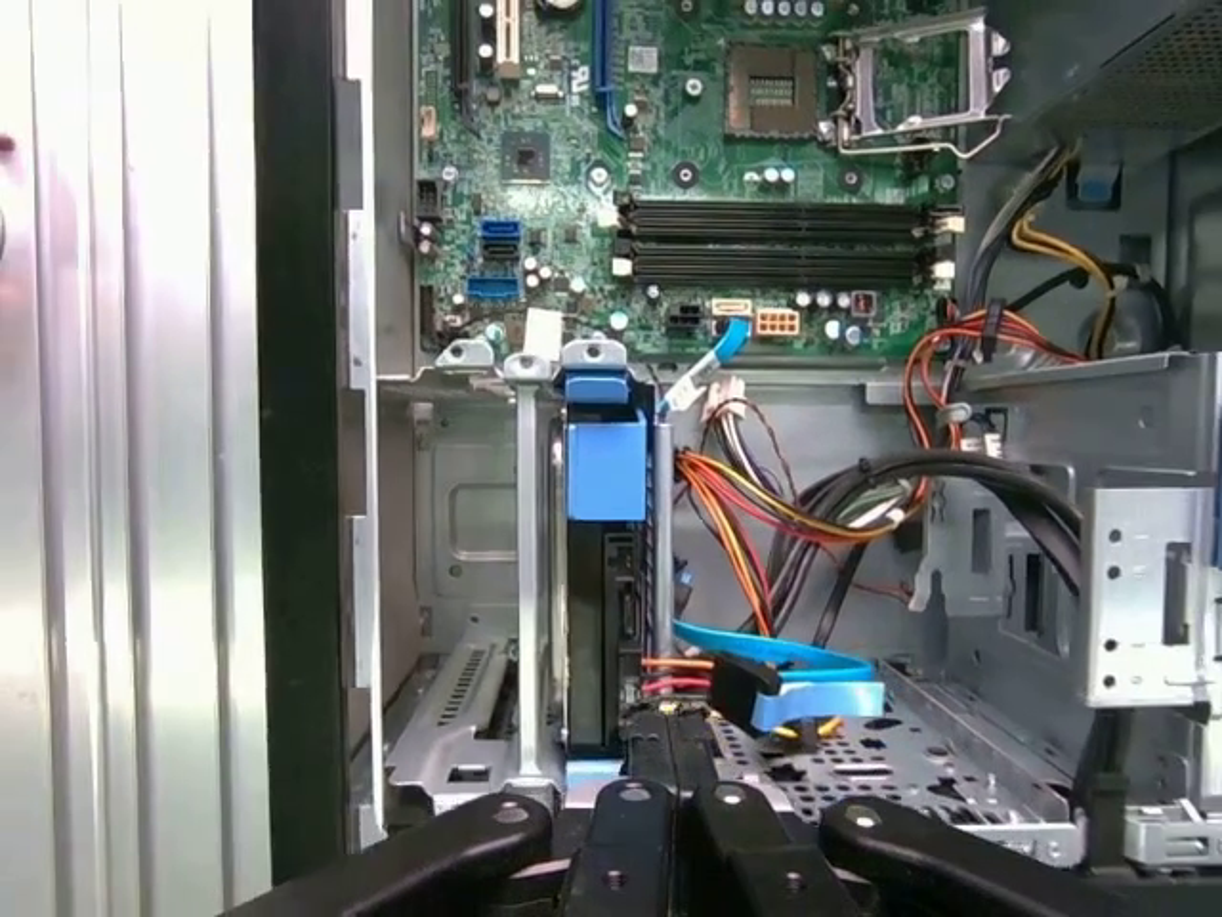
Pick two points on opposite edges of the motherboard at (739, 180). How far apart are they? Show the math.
Physical size ≈ 24.2 cm
Opposite edges: (417, 180), (957, 180)
Size in the image = 957 − 417 = 540 px
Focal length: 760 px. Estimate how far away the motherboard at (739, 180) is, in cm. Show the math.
Depth = focal length × physical size ÷ size in the image = 760 × 24.2 ÷ 540 = 34.1 cm
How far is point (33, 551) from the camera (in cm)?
35.0
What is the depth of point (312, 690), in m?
0.185
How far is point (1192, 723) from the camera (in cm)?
21.1
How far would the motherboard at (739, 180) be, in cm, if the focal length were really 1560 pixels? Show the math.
Depth = focal length × physical size ÷ size in the image = 1560 × 24.2 ÷ 540 = 69.9 cm
